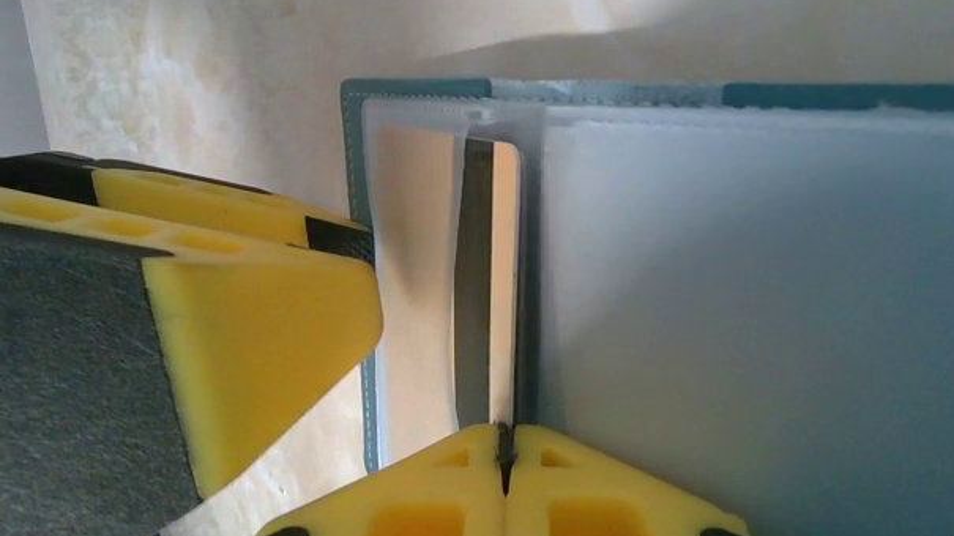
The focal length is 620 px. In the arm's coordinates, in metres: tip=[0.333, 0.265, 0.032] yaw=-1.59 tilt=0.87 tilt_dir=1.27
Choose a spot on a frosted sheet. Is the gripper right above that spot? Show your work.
Frosted sheet: at (776, 289)
Spot straight below the gripper: (562, 431)
Error right in the image ≈ 0.031 m
Error up in the image ≈ 0.033 m
Image right, in the arm's axes = (cos(yaw), sin(yaw)) = (cos(-1.59), sin(-1.59)) = (-0.019, -1.000)
Image up, in the arm's axes = (-sin(yaw), cos(yaw)) = (1.000, -0.019)
Move = error right × image right + error up × image up = 0.031 × (-0.019, -1.000) + 0.033 × (1.000, -0.019) = (0.032, -0.032) m
Target = tip + move = (0.333, 0.265) + (0.032, -0.032) = (0.365, 0.233) m
Distance to move = √(0.032² + (-0.032)²) = 0.045 m
Lined up (within 0.02 m)? 0.045 ≥ 0.02, so no
